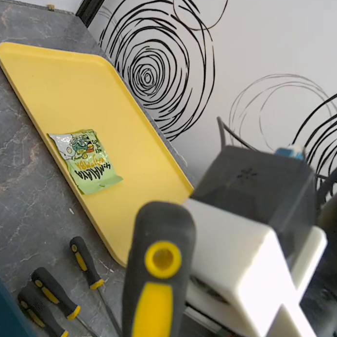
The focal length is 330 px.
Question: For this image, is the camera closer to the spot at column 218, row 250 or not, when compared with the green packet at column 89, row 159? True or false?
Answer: true

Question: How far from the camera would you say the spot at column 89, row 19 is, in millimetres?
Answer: approx. 799 mm

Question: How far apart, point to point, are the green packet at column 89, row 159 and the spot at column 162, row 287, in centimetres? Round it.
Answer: approx. 42 cm

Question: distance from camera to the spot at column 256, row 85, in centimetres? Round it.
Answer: approx. 68 cm

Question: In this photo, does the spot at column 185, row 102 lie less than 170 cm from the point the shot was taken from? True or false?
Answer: true

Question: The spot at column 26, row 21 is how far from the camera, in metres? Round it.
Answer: approx. 0.59 m

